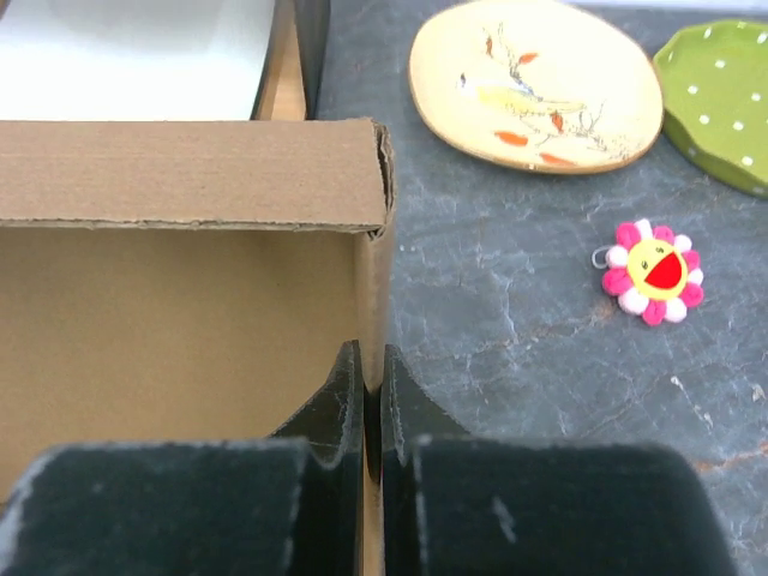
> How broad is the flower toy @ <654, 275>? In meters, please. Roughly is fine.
~0.06 m.
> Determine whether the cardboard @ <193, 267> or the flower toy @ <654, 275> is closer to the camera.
The cardboard.
